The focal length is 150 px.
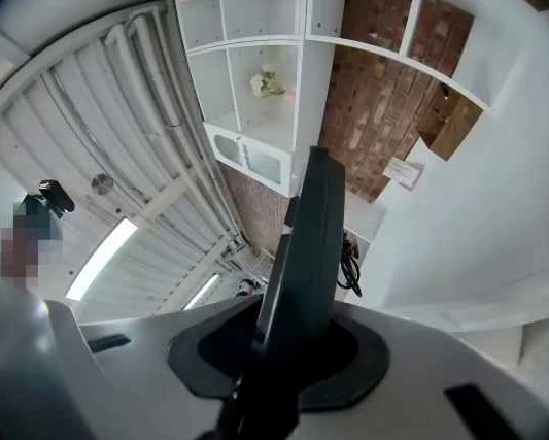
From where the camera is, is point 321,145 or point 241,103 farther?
point 321,145

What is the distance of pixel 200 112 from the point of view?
1.29 meters

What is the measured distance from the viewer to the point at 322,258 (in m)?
0.07

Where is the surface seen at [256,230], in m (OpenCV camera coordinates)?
(-0.322, 0.189, 2.838)

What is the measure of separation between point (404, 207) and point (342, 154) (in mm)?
436

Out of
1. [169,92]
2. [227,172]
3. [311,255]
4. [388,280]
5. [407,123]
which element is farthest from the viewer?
[227,172]

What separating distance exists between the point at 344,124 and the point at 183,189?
1905mm

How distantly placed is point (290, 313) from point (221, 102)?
42.97 inches

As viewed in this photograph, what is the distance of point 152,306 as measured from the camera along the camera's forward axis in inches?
96.43

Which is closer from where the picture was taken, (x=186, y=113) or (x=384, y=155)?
(x=384, y=155)

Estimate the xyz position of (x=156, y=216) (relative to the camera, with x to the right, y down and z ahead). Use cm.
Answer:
(-144.7, -3.6, 164.7)

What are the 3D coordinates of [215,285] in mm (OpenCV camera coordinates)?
(-1736, 1940, 4246)

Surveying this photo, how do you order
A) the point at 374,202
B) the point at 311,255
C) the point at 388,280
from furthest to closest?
the point at 374,202, the point at 388,280, the point at 311,255

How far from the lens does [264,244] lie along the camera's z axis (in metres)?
3.27

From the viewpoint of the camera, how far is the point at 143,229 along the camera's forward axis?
154.6cm

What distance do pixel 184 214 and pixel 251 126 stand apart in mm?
2017

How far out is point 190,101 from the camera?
1181 millimetres

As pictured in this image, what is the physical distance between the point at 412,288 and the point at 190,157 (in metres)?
1.88

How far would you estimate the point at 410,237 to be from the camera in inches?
15.07

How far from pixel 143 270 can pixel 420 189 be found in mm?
3150

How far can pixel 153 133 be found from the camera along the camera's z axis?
110.4 centimetres

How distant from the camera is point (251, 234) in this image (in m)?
3.29

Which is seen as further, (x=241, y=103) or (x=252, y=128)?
(x=252, y=128)
